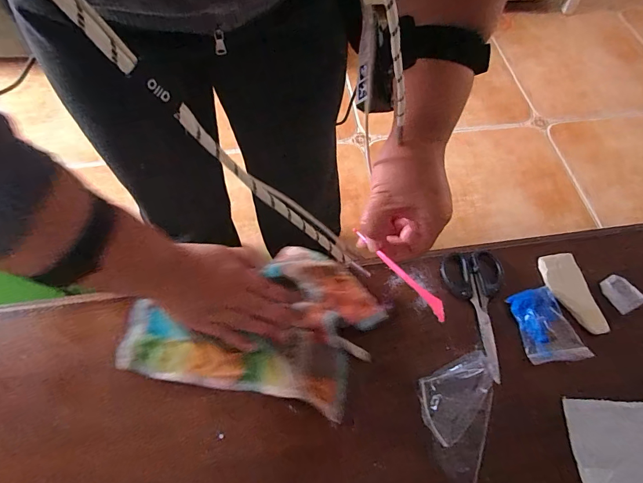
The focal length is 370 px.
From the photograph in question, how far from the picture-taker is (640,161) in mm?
1117

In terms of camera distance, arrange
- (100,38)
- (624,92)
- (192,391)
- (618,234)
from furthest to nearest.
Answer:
(624,92) > (618,234) > (192,391) > (100,38)

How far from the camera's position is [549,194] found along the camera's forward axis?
107.7cm

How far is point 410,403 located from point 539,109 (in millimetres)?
1317

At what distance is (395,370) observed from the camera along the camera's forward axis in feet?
1.140

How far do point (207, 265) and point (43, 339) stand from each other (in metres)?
0.176

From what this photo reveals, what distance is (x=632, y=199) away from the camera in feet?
3.443

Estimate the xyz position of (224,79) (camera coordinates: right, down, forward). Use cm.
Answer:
(-13.5, -22.7, 52.9)

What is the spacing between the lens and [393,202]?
274mm

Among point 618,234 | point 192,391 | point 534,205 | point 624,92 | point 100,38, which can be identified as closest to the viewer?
point 100,38

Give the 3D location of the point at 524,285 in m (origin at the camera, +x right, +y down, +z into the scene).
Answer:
(0.219, 0.048, 0.390)

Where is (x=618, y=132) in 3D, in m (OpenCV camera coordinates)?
(0.994, -0.365, 1.184)

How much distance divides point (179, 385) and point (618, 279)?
451 millimetres

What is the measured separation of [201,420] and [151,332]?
0.315 feet

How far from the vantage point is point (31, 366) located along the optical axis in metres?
0.368

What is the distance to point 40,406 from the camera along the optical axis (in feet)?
1.158

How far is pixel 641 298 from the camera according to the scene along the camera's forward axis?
35.8 centimetres

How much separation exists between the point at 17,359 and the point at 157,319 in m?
0.133

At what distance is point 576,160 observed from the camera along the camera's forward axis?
114.8 cm

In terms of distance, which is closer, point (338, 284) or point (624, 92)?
point (338, 284)

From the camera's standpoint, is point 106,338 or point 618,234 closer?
point 106,338

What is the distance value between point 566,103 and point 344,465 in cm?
145.2

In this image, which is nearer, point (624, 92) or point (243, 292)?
point (243, 292)
